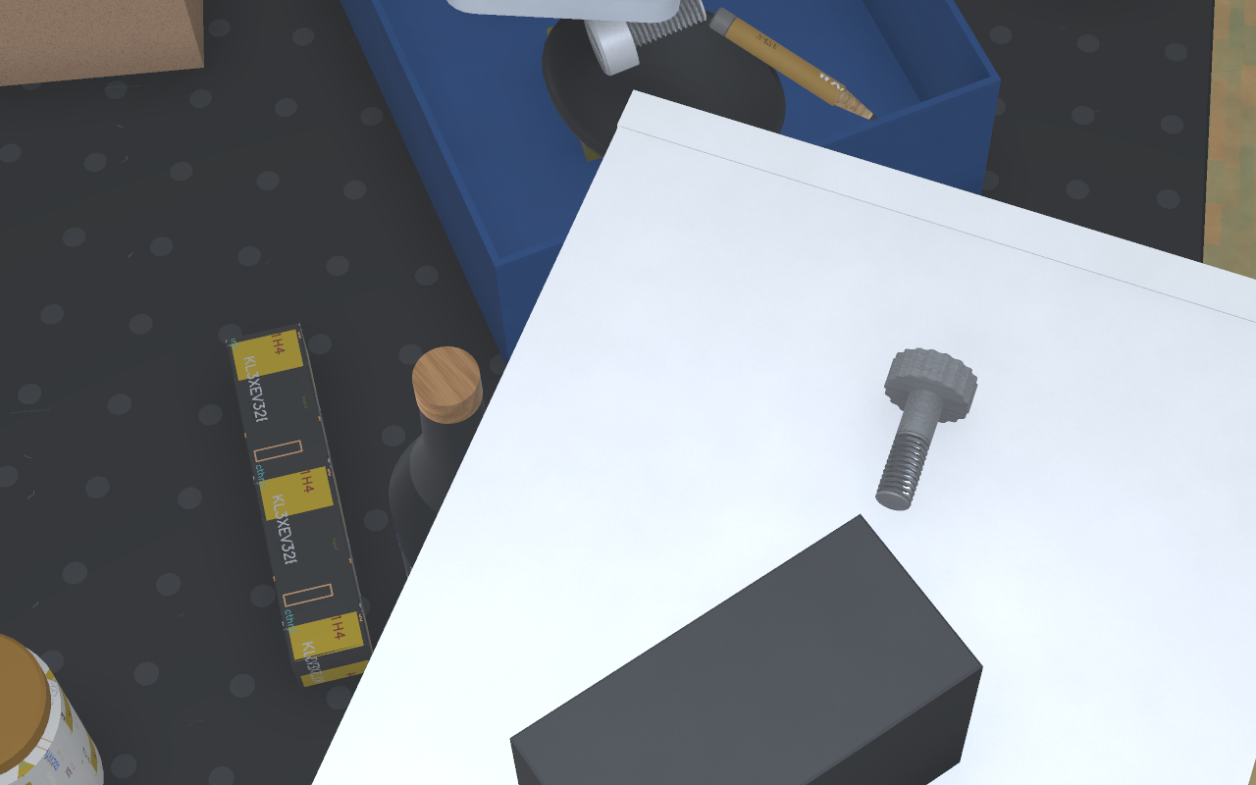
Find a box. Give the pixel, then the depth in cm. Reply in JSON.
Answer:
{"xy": [299, 506], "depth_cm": 141.0}

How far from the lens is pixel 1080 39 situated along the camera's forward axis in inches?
62.50

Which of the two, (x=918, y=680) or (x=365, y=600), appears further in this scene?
(x=365, y=600)

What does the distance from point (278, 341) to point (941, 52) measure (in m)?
0.415

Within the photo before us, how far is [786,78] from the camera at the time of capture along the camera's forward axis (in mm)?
1576

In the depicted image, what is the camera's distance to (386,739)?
0.810m

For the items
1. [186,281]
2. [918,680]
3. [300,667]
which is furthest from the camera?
[186,281]

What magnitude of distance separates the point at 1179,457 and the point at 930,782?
0.463ft

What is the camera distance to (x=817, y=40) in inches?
62.56

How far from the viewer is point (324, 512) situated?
1408mm

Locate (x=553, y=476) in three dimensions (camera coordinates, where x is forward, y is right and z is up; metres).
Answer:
(0.851, -0.024, -0.028)

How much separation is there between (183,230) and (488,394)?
0.712ft

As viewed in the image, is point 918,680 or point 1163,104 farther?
point 1163,104

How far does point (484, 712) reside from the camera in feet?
2.667

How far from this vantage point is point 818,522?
2.758 feet

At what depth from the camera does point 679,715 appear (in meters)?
0.726

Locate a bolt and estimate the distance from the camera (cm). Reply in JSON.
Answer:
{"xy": [923, 405], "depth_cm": 83.7}

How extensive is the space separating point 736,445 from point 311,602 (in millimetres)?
574

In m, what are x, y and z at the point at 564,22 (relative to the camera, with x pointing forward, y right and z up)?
(1.501, -0.037, 0.214)
